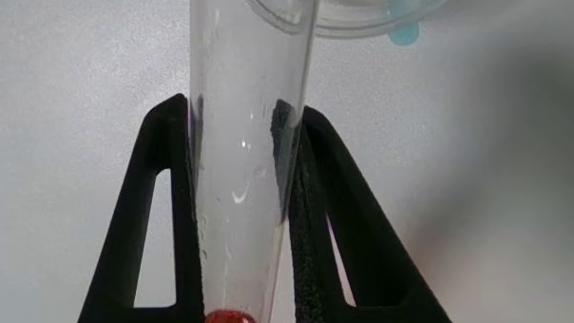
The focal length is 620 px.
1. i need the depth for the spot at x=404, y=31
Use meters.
0.218 m or so.
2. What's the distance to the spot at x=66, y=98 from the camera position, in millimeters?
252 mm or so.
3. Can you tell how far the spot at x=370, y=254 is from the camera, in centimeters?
Somewhere near 9.7 cm.
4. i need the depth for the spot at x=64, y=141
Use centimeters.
It's about 25.6 cm away.
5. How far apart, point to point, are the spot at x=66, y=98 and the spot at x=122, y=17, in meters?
Roughly 0.044 m.
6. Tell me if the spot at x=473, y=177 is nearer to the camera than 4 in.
No
